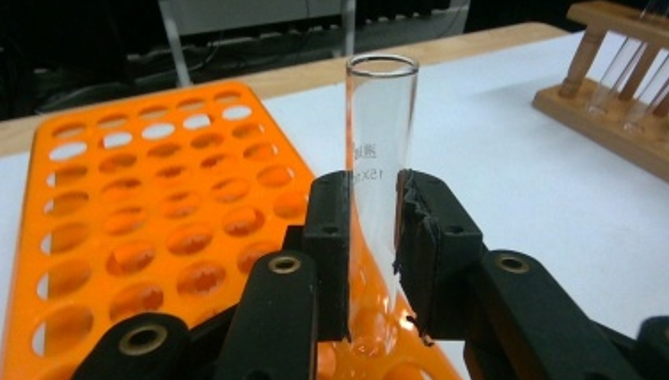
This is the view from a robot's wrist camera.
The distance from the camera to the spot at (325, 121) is 12.5 in.
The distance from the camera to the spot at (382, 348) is 4.6 in.
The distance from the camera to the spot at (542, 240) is 8.7 in.
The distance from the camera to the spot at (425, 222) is 3.1 in.
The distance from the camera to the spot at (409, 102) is 2.8 in.
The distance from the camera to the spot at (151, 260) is 6.0 in.
